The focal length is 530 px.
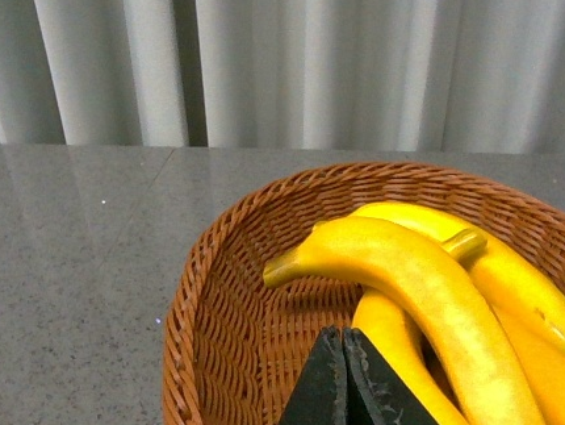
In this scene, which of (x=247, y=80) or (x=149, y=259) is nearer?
(x=149, y=259)

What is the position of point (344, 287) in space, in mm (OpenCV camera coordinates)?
(44, 52, 366)

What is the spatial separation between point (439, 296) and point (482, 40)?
0.435m

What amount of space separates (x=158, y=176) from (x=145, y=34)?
0.161m

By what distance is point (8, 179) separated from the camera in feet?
1.801

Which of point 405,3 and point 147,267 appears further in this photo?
point 405,3

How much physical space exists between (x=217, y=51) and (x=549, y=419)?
47.8 centimetres

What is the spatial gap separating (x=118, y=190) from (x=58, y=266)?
13.4 centimetres

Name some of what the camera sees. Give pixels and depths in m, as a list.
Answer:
- bananas (450,309): 0.249 m

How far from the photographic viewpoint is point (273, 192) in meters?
0.382

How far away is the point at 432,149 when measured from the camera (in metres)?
0.647

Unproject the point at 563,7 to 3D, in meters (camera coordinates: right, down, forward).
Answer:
(0.296, -0.217, 0.554)

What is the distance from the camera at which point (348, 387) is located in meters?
0.083

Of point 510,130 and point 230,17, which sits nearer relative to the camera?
point 230,17

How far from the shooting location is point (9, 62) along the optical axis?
1.968 ft

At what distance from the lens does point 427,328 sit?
255mm

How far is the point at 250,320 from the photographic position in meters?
0.329

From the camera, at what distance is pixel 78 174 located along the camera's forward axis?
0.559 meters
